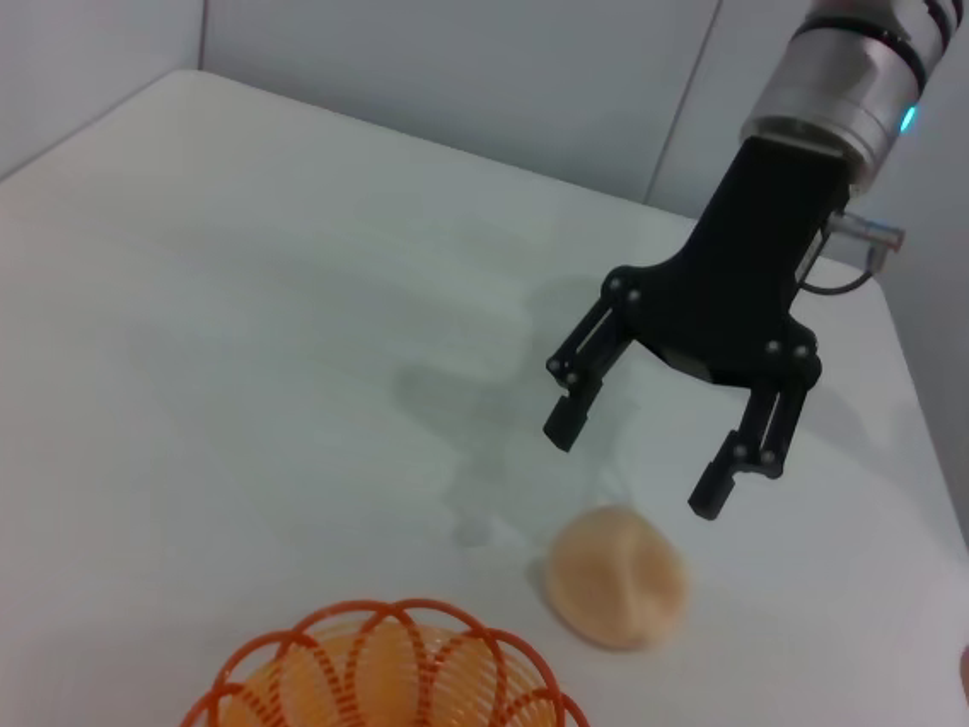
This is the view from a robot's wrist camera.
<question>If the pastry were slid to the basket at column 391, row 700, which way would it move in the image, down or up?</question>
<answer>down</answer>
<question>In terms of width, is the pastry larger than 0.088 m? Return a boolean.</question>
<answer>false</answer>
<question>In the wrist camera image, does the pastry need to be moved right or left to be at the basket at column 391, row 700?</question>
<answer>left</answer>
